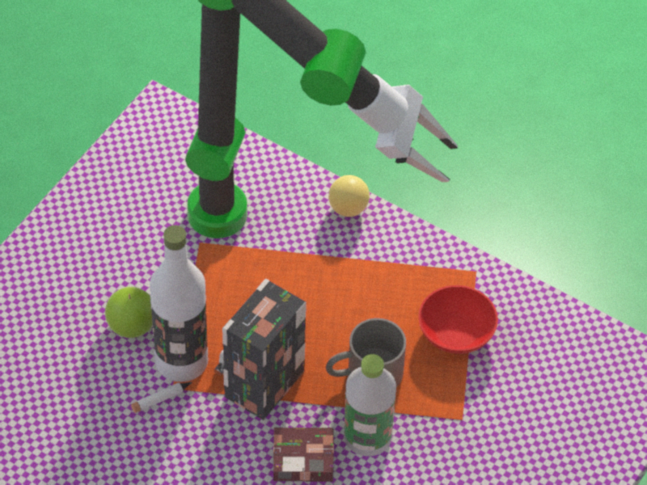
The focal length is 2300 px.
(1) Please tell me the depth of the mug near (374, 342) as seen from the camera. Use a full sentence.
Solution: In this image, the depth of the mug near (374, 342) is roughly 3.30 m.
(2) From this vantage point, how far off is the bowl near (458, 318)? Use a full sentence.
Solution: The bowl near (458, 318) lies at roughly 3.35 m from the camera.
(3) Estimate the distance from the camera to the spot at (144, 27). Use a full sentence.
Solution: The z-distance from the camera to the spot at (144, 27) is 4.88 m.
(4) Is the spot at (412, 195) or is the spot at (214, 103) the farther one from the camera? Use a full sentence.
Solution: Comparing the spot at (412, 195) with the spot at (214, 103), the object at greater depth is the spot at (412, 195).
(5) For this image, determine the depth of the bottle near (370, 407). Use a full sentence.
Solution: Seen from the camera, the bottle near (370, 407) lies at a depth of 3.11 m.
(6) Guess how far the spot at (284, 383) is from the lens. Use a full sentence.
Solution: The distance from the camera to the spot at (284, 383) is 3.24 m.
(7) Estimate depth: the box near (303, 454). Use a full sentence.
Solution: The camera is separated from the box near (303, 454) by 3.18 m.
